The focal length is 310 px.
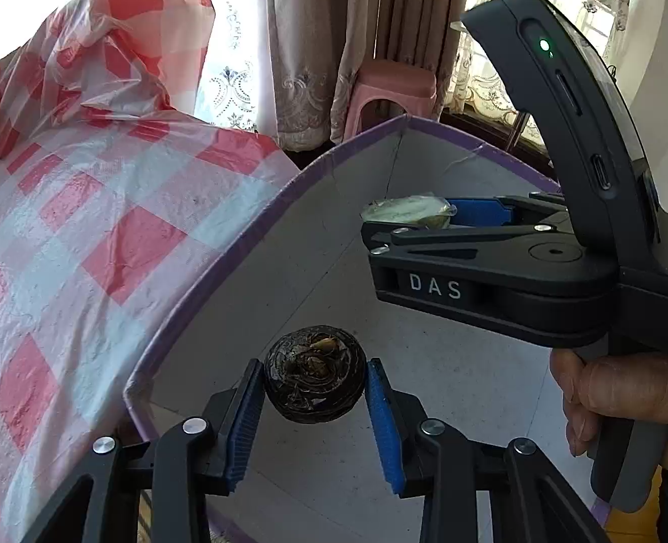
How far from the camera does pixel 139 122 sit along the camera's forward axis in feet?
0.769

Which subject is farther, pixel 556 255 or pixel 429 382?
pixel 429 382

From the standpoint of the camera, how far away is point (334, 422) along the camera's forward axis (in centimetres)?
21.0

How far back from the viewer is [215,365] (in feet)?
0.583

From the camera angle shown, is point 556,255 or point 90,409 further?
point 90,409

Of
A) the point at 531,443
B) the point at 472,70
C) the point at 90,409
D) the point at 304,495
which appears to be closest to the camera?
the point at 531,443

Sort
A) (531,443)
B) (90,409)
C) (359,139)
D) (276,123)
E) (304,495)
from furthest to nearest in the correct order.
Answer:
(276,123), (359,139), (304,495), (90,409), (531,443)

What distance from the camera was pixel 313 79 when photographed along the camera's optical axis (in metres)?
0.890

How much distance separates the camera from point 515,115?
4.376ft

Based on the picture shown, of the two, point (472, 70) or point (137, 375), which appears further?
point (472, 70)

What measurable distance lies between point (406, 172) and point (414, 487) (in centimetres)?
28.6

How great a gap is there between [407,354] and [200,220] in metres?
0.187

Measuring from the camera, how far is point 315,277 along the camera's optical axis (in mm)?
270

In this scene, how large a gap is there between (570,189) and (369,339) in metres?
0.206

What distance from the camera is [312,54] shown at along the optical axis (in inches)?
31.70

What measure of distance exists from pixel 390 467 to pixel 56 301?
0.195m

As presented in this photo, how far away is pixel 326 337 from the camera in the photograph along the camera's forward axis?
0.115 metres

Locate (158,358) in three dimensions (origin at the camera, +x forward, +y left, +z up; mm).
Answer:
(122, 80, -39)

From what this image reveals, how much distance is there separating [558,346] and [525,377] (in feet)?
0.735

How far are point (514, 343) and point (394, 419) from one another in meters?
0.237

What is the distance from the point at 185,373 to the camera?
0.149 meters

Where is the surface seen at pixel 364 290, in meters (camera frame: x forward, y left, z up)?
(0.278, -0.027, -0.017)

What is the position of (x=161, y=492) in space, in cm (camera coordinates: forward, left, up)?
(4.5, 3.6, -4.6)
